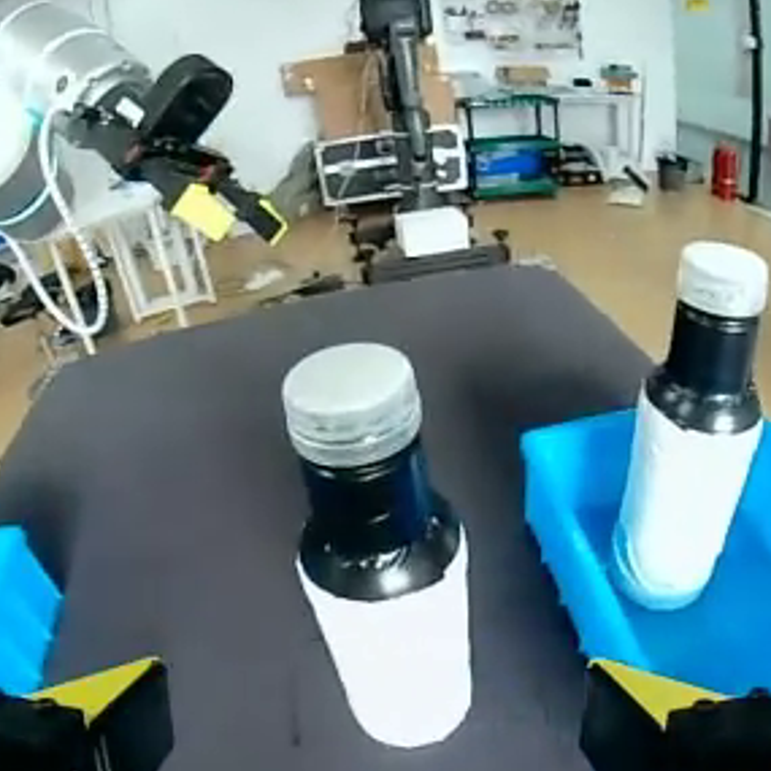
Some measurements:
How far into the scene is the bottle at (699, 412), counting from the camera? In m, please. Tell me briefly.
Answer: The bottle at (699, 412) lies at roughly 0.224 m from the camera.
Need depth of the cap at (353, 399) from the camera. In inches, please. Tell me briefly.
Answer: The z-distance from the camera to the cap at (353, 399) is 6.1 in.
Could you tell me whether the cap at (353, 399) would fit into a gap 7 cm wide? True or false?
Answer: true
